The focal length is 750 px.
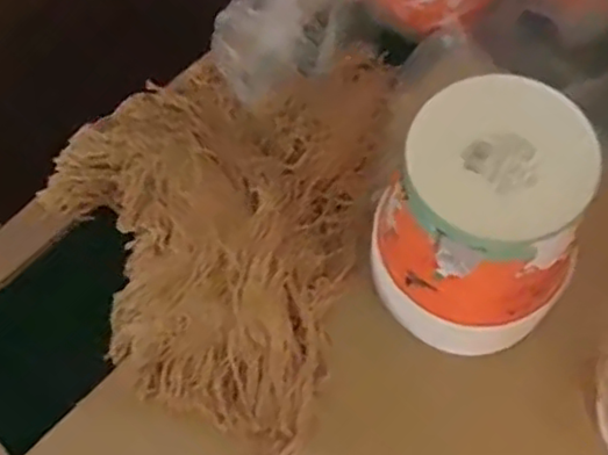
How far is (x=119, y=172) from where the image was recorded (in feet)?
2.31

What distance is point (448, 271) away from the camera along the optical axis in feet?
1.74

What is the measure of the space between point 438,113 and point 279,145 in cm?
20.9

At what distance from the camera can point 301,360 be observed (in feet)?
2.10

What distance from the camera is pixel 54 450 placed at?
0.80m

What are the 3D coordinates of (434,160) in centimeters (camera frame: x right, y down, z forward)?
(8.9, -4.6, 51.1)

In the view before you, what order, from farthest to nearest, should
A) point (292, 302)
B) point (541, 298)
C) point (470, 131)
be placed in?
point (292, 302) > point (541, 298) > point (470, 131)

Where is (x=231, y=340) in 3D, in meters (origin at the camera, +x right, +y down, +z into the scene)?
(-0.061, 0.097, 0.636)

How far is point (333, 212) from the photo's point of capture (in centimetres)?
68.7

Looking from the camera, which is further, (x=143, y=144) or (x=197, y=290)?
(x=143, y=144)

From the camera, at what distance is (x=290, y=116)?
2.337 feet

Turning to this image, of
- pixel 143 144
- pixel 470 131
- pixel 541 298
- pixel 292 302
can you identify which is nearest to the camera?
pixel 470 131

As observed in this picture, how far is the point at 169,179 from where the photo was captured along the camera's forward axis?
66.9 cm

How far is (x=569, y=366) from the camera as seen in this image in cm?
64.6

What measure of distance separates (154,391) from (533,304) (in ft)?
1.07

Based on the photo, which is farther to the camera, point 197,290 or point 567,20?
point 567,20

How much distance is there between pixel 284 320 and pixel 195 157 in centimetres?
16.9

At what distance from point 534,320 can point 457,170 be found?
0.21 m

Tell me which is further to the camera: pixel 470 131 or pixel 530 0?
pixel 530 0

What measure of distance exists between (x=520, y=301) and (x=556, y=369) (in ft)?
0.42

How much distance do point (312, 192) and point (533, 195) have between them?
0.764ft

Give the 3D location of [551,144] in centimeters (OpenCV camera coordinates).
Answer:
(16.9, -5.7, 50.9)

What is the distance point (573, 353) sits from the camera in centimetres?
64.4
